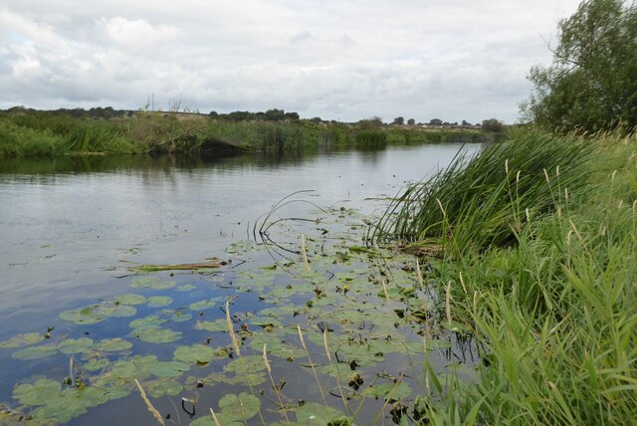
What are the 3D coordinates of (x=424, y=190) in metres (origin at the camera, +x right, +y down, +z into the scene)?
(1.94, -0.41, 8.90)

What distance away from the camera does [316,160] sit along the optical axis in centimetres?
3139

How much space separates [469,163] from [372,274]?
2925mm

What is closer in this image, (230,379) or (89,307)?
(230,379)

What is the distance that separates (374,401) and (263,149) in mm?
38551

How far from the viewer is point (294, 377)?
4.09 metres

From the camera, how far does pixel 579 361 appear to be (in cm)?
272

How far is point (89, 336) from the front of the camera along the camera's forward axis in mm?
4711

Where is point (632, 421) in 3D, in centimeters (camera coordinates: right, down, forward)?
(134, 89, 207)

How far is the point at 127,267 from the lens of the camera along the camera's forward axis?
6.97 metres

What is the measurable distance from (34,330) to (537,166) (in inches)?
287

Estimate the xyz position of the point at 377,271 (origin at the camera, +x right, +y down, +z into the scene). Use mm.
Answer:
(872, 857, 7176)

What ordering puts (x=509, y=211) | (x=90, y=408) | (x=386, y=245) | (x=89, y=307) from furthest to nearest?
1. (x=386, y=245)
2. (x=509, y=211)
3. (x=89, y=307)
4. (x=90, y=408)

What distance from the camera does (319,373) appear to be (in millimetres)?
4199

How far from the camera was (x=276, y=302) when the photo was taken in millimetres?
5797

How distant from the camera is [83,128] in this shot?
1208 inches

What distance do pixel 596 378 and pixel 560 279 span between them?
2147 mm

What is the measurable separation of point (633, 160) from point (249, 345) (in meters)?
7.05

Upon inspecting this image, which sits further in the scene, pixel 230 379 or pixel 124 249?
pixel 124 249

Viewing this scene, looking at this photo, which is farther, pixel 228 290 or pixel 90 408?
pixel 228 290

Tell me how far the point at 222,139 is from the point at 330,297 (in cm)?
3201

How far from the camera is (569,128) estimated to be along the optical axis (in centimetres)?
2297

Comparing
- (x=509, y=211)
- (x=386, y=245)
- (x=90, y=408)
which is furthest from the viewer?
(x=386, y=245)
